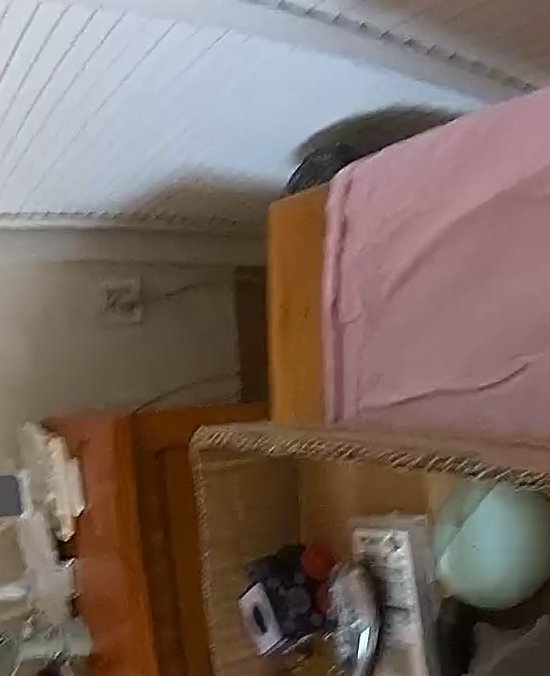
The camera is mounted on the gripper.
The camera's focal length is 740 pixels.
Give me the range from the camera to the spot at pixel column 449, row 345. 32.8 cm.
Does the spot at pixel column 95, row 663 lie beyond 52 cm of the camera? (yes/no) Yes.
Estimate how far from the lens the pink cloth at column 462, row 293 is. 32.0 cm.
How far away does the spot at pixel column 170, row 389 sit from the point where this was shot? 134.7 cm.
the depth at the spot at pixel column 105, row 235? 129.2 cm.
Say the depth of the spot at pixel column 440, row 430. 31.6 cm.
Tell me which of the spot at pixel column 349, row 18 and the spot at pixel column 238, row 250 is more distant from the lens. The spot at pixel column 238, row 250.
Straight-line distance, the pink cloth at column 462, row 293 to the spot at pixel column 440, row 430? 6.1 cm.
